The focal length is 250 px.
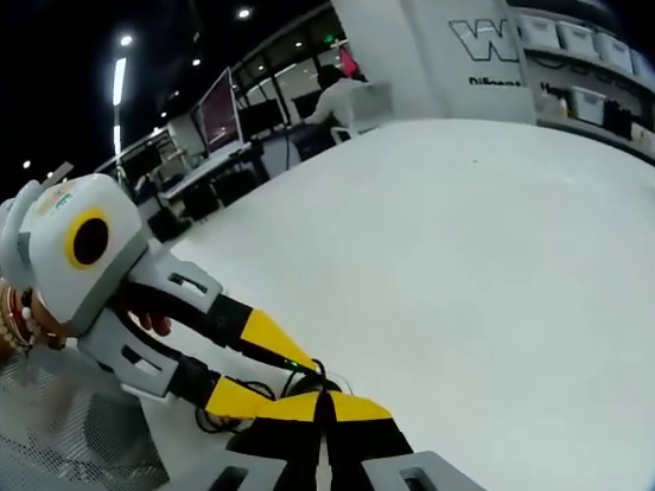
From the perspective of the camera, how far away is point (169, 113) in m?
3.923

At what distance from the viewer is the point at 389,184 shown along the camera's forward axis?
40.0 cm

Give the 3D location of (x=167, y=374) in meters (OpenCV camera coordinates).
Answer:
(-0.079, 0.062, 0.094)

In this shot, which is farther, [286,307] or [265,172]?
[265,172]

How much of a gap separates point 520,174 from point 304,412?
453mm

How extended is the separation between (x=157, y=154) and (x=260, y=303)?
11.532 ft

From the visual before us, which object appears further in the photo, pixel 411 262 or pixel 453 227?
pixel 453 227

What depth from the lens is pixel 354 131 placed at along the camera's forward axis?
1732 millimetres

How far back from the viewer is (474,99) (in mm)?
845

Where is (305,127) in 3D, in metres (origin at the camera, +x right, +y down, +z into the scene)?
(-0.186, -1.032, 2.016)

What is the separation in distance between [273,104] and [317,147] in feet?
3.229

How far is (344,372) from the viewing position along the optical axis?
153 millimetres

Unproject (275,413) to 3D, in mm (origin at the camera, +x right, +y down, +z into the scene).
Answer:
(-18, 59, 73)

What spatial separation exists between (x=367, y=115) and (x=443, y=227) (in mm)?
1740

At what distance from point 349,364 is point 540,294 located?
0.164 m

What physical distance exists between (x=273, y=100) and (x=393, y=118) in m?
1.468

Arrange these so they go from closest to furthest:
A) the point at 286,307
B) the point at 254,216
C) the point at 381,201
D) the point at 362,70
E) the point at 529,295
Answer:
1. the point at 529,295
2. the point at 286,307
3. the point at 381,201
4. the point at 254,216
5. the point at 362,70

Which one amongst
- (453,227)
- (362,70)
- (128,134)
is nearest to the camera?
(453,227)

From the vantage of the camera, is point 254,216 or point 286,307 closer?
point 286,307

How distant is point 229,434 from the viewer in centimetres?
12.7

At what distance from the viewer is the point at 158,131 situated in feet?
13.253

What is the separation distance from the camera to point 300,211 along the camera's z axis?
405 mm

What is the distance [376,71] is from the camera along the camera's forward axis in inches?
75.82
